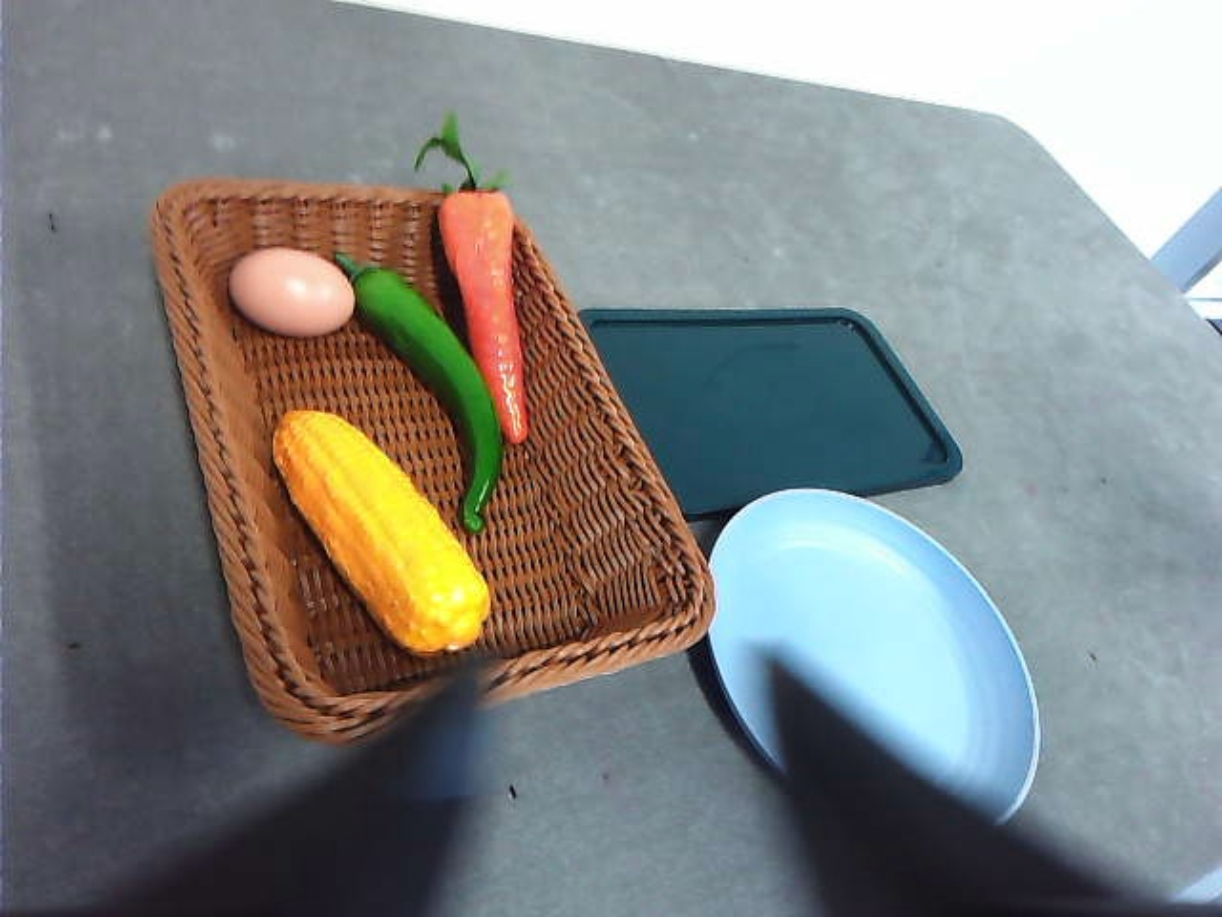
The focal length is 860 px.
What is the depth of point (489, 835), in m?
0.356
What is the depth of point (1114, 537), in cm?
65.3
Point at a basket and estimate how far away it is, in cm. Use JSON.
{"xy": [631, 572], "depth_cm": 41.7}
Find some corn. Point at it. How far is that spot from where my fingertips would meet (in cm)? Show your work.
Where the fingertips would meet: pixel (632, 667), depth ≈ 12.3 cm
Corn: pixel (379, 530), depth ≈ 35.5 cm
Forward = object depth - fingertip depth = 35.5 - 12.3 = 23.2 cm
Right of the fingertips ≈ -10.2 cm
Down from the fingertips ≈ -0.1 cm
Total distance = √(forward² + right² + down²) = √(23.2² + (-10.2)² + (-0.1)²) = 25.3 cm
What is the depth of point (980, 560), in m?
0.581
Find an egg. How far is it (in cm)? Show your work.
Pixel: (294, 295)
Opposite edges: (291, 249), (291, 337)
Size in the image = 337 - 249 = 88 px
Physical size ≈ 4.4 cm
Depth = focal length × physical size / size in the image = 860 × 4.4 / 88 = 43.0 cm
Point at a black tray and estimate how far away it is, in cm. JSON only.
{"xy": [764, 402], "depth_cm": 59.0}
